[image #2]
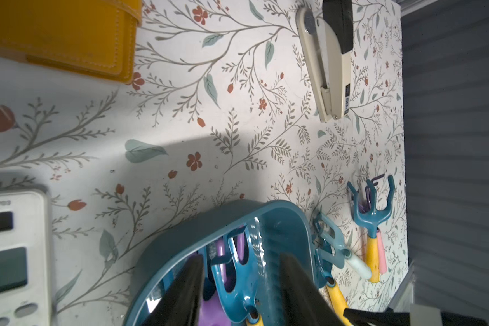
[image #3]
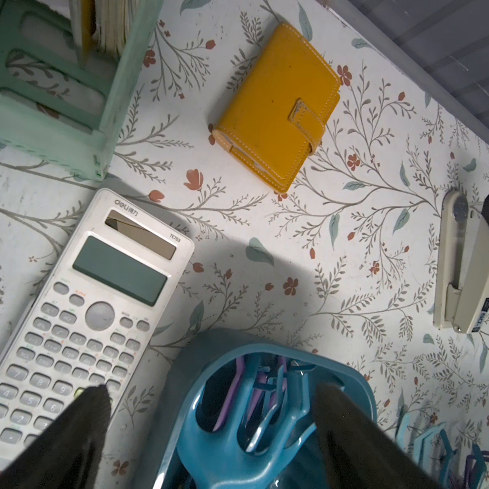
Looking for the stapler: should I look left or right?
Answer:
Right
